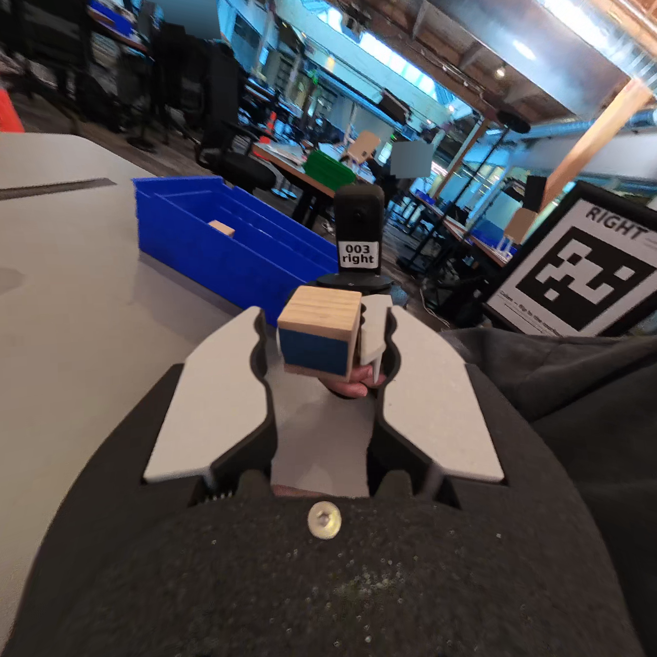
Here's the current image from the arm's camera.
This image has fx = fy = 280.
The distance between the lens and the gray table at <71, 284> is 32.1 cm.
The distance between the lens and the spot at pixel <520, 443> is 6.6 cm.
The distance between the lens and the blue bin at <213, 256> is 39.1 cm.
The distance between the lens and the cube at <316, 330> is 13.9 cm.
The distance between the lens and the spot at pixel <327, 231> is 342.9 cm.
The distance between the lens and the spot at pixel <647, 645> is 20.2 cm.
